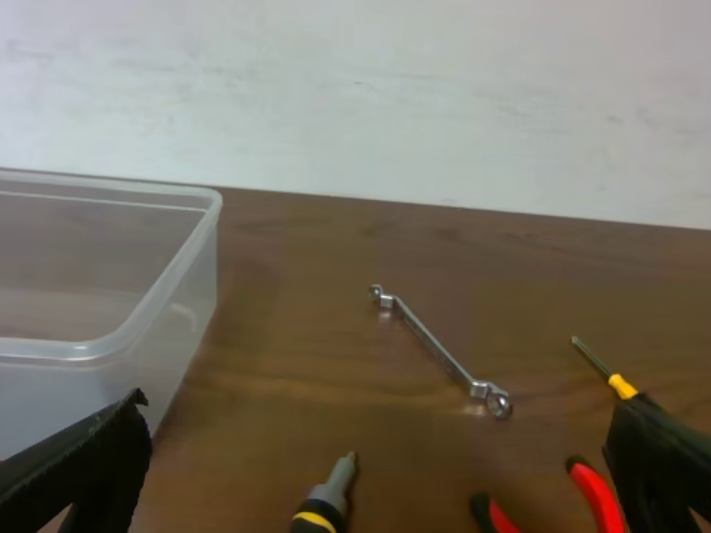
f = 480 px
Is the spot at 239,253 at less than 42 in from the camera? Yep.
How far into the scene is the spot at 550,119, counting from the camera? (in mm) 557 mm.
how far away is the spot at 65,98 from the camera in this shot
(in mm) 571 mm.
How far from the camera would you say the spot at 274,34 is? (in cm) 52.3 cm.
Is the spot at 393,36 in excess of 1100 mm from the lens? Nope.
